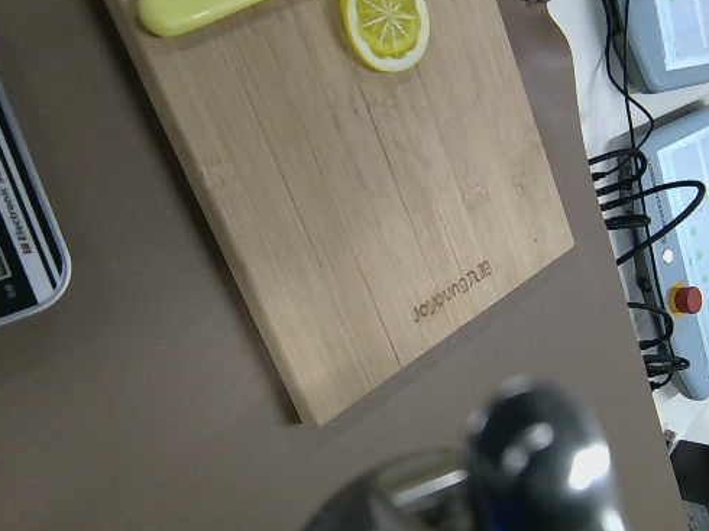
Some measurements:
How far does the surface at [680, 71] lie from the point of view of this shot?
~70.9cm
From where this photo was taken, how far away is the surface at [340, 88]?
~37.3cm
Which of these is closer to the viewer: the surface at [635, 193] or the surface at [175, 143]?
The surface at [175, 143]
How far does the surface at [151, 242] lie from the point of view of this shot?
~33.0cm
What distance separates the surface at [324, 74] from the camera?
~36.7cm
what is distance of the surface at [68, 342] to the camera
~30.8cm
